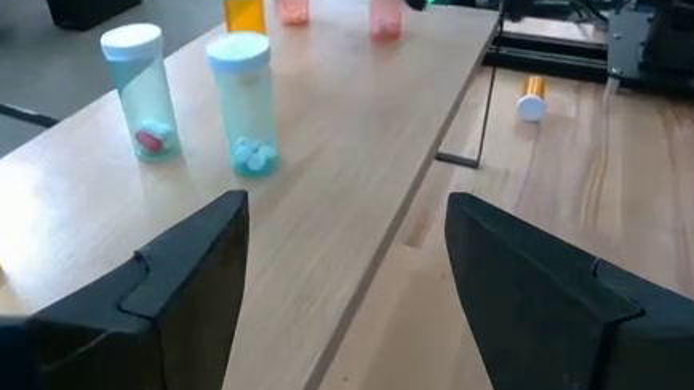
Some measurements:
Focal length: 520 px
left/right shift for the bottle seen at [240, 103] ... left 1.6 inches
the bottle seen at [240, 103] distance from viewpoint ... 8.7 inches
